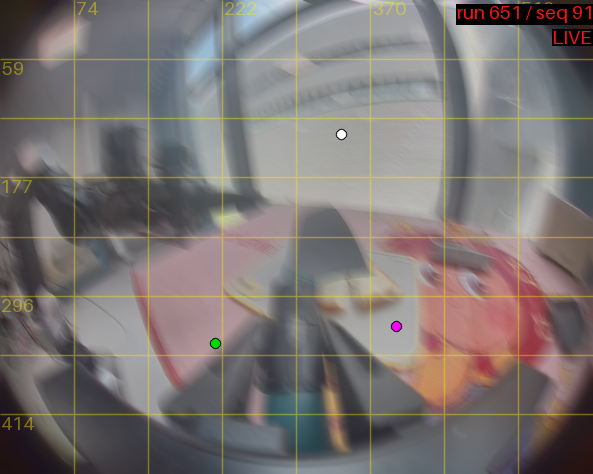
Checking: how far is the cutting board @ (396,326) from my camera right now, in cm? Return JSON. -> {"value_cm": 13.8}
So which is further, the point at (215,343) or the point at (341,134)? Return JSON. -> {"value": "point at (341,134)"}
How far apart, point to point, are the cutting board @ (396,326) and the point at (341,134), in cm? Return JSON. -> {"value_cm": 94.8}
